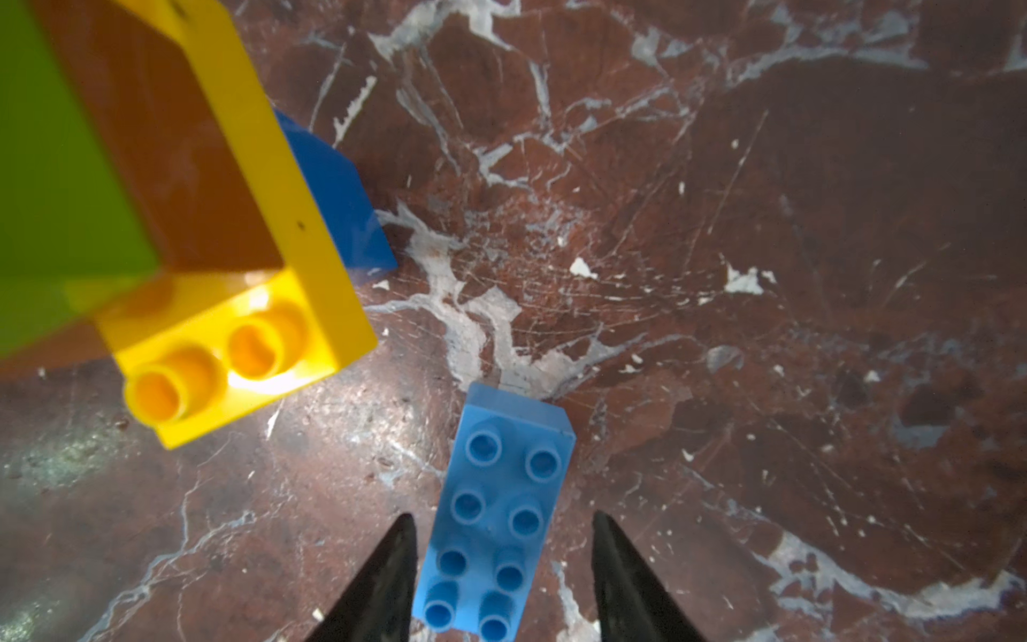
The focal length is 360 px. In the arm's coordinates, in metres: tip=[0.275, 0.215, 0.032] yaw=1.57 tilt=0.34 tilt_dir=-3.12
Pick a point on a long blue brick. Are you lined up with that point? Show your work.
Long blue brick: at (511, 456)
Where the gripper would land: (504, 522)
Offset right in the picture ≈ 0.001 m
Offset up in the picture ≈ 0.017 m
Picture right, in the arm's axes = (cos(yaw), sin(yaw)) = (cos(1.57), sin(1.57)) = (0.001, 1.000)
Picture up, in the arm's axes = (-sin(yaw), cos(yaw)) = (-1.000, 0.001)
Move = offset right × picture right + offset up × picture up = 0.001 × (0.001, 1.000) + 0.017 × (-1.000, 0.001) = (-0.017, 0.001) m
Target = tip + move = (0.275, 0.215) + (-0.017, 0.001) = (0.258, 0.216) m
Distance to move = √((-0.017)² + 0.001²) = 0.017 m
Lined up (within 0.02 m)? 0.017 < 0.02, so yes
